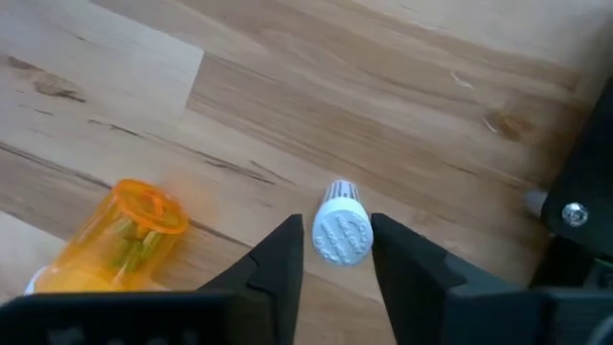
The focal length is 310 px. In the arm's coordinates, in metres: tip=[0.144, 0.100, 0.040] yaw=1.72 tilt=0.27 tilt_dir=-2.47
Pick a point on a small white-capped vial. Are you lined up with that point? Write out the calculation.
Small white-capped vial: pixel (342, 233)
Going straight down, the gripper lands at: (342, 226)
Error right in the image ≈ 0.000 m
Error up in the image ≈ 0.002 m
Image right, in the arm's axes = (cos(yaw), sin(yaw)) = (cos(1.72), sin(1.72)) = (-0.149, 0.989)
Image up, in the arm's axes = (-sin(yaw), cos(yaw)) = (-0.989, -0.149)
Move = error right * image right + error up * image up = 0.000 * (-0.149, 0.989) + 0.002 * (-0.989, -0.149) = (-0.002, 0.000) m
New position = tip + move = (0.144, 0.100) + (-0.002, 0.000) = (0.142, 0.100) m
Distance to move = sqrt((-0.002)^2 + 0.000^2) = 0.002 m
Lined up (within 0.02 m)? 0.002 < 0.02, so yes
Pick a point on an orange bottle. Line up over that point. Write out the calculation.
Orange bottle: pixel (129, 239)
Going straight down, the gripper lands at: (342, 226)
Error right in the image ≈ -0.108 m
Error up in the image ≈ -0.021 m
Image right, in the arm's axes = (cos(yaw), sin(yaw)) = (cos(1.72), sin(1.72)) = (-0.149, 0.989)
Image up, in the arm's axes = (-sin(yaw), cos(yaw)) = (-0.989, -0.149)
Move = error right * image right + error up * image up = -0.108 * (-0.149, 0.989) + (-0.021) * (-0.989, -0.149) = (0.037, -0.104) m
New position = tip + move = (0.144, 0.100) + (0.037, -0.104) = (0.181, -0.004) m
Distance to move = sqrt(0.037^2 + (-0.104)^2) = 0.110 m
Lined up before the move (within 0.02 m)? 0.110 >= 0.02, so no
